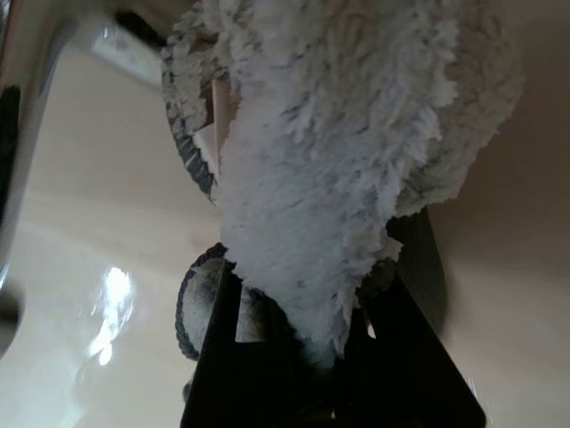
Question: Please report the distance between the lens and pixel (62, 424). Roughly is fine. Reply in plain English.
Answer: The camera sees pixel (62, 424) at a depth of 15 inches.

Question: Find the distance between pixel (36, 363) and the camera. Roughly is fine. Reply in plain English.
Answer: The estimated depth of pixel (36, 363) from the camera is 16 inches.

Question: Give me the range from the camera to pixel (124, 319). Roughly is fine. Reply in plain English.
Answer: By my estimate, pixel (124, 319) is 15 inches from the camera.

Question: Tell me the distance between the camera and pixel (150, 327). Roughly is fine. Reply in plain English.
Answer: The distance between the lens and pixel (150, 327) is 14 inches.

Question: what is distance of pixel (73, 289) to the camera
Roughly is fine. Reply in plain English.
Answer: The z-distance from the camera to pixel (73, 289) is 16 inches.

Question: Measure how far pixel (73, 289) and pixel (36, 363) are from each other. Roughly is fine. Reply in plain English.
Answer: In the real scene, pixel (73, 289) and pixel (36, 363) are separated by 3 inches, point to point.

